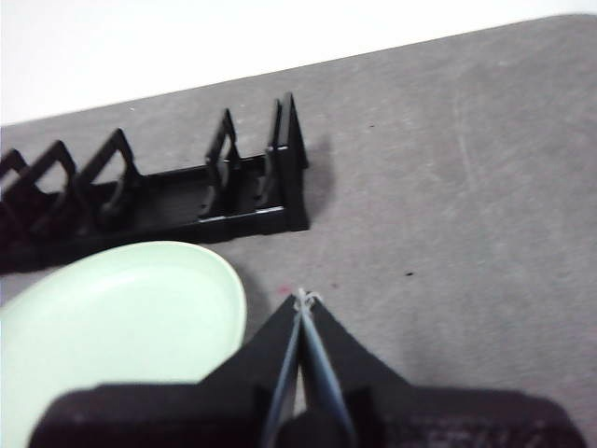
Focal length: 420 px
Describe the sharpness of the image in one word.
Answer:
Soft
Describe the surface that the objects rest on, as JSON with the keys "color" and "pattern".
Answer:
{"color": "grey", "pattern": "mottled"}
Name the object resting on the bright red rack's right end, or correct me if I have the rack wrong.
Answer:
The rack is black, not red.
How far does the surface at column 376, row 98 lie from the point of view of this shot?
Answer:
54.3 centimetres
Can you tell how far the surface at column 402, row 349 is from the camera?
Answer:
24.3 centimetres
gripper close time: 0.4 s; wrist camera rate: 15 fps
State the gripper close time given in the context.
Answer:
The gripper close time is 0.4 s.
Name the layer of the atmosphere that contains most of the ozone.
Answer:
The stratosphere
From the camera, how far is the surface at column 503, row 49?
Answer:
58.3 centimetres
